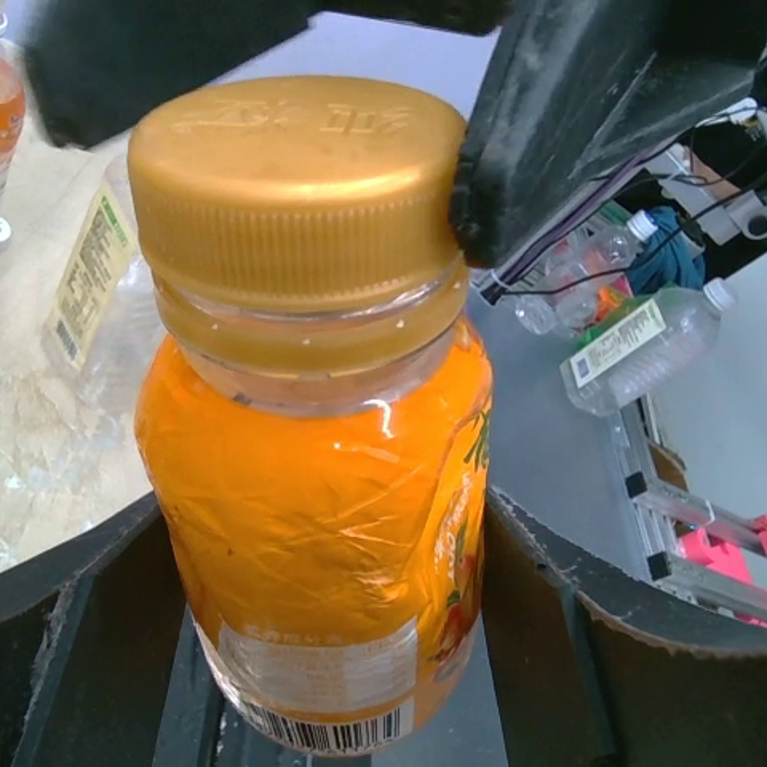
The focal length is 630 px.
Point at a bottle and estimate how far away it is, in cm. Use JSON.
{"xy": [313, 424], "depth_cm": 7.6}
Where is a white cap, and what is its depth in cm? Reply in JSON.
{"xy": [718, 291], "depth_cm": 74.2}
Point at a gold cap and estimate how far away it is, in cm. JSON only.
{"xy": [291, 195], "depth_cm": 5.8}
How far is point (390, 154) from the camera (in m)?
0.063
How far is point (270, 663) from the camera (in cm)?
9.7
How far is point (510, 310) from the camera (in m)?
0.894
